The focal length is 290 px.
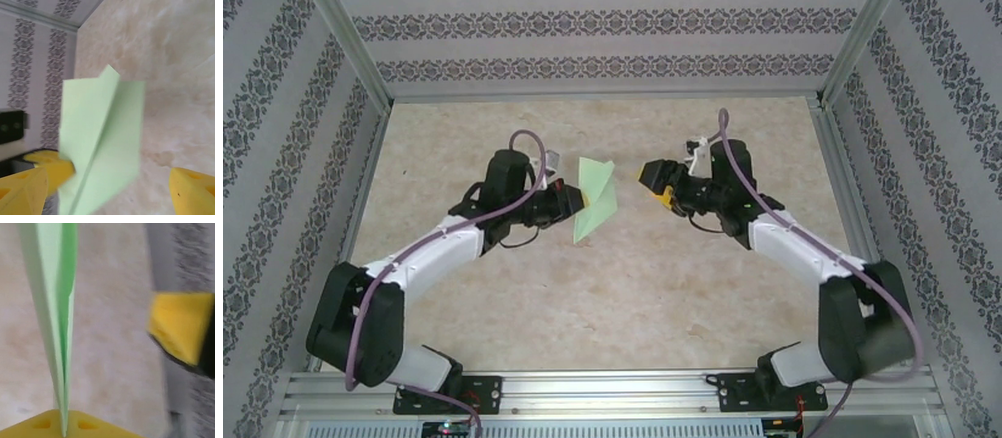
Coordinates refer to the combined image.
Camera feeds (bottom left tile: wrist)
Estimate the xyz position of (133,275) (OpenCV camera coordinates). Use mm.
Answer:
(49, -105, 565)

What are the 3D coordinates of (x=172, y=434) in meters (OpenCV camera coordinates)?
(0.151, 0.245, 0.721)

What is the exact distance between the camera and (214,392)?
722 mm

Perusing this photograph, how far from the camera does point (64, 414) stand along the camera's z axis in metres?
0.074

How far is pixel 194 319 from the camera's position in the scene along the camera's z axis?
216 mm

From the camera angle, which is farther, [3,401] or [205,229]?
[205,229]

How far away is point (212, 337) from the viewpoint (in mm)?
223

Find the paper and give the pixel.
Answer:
(46, 250)

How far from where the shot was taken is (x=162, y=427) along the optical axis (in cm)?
66.0

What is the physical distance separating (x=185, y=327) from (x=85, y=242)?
0.253 metres

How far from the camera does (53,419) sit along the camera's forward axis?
0.272 feet

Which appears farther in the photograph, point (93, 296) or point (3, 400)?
point (93, 296)

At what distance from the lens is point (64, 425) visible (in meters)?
0.075

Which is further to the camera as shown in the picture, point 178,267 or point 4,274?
point 178,267

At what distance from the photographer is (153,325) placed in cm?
21.0

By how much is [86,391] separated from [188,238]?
42.6 cm

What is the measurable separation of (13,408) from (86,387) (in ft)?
0.443

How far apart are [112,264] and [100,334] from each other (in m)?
0.129
